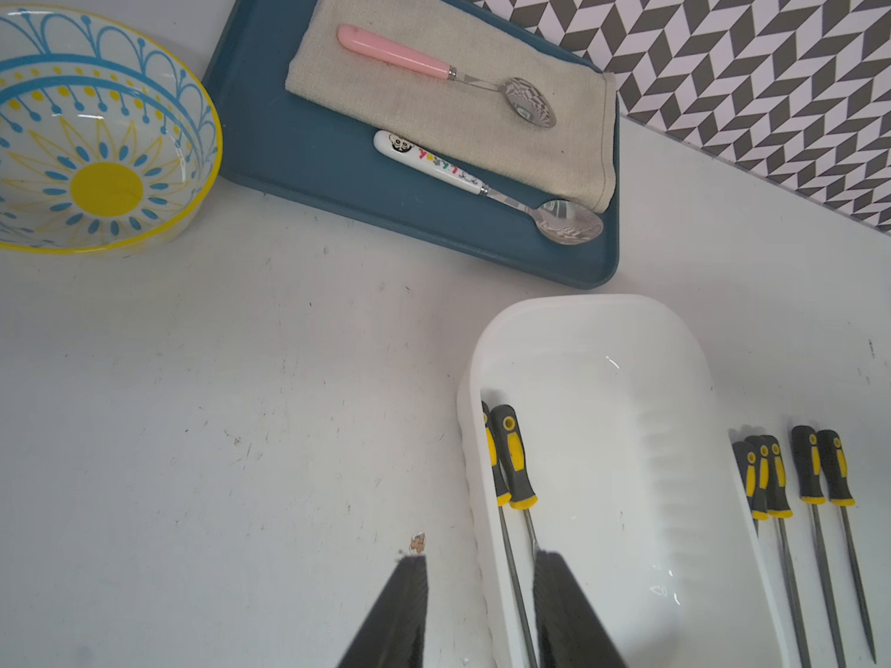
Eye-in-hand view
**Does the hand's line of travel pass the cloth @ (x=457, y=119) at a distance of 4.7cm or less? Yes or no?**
No.

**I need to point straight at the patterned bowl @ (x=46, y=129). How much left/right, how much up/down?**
Left 23.4cm / up 8.4cm.

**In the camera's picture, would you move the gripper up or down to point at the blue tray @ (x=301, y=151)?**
Up.

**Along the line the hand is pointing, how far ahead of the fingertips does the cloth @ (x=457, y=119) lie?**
30.2cm.

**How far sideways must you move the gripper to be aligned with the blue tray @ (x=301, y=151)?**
Left 10.9cm.

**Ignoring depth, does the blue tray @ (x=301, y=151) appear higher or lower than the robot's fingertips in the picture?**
Higher.

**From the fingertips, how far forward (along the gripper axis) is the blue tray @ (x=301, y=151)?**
24.9cm.

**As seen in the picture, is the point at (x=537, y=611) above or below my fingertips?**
Below.

